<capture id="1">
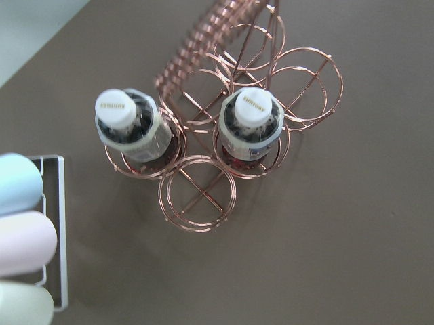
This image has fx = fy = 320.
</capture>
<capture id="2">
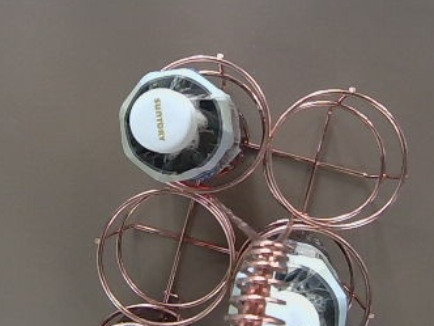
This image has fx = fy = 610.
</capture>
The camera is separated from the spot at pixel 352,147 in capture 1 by forty-eight centimetres.
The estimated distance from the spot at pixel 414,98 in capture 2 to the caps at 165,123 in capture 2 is twenty-eight centimetres.
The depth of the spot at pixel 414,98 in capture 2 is forty-nine centimetres.
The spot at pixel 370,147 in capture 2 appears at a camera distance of forty-nine centimetres.
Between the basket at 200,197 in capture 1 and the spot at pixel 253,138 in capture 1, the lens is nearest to the spot at pixel 253,138 in capture 1.
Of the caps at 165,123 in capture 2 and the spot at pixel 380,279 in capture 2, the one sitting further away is the spot at pixel 380,279 in capture 2.
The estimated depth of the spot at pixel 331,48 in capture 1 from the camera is forty-nine centimetres.
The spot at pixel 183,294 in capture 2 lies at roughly forty-nine centimetres from the camera.
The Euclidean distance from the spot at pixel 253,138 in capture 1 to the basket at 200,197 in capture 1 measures nineteen centimetres.
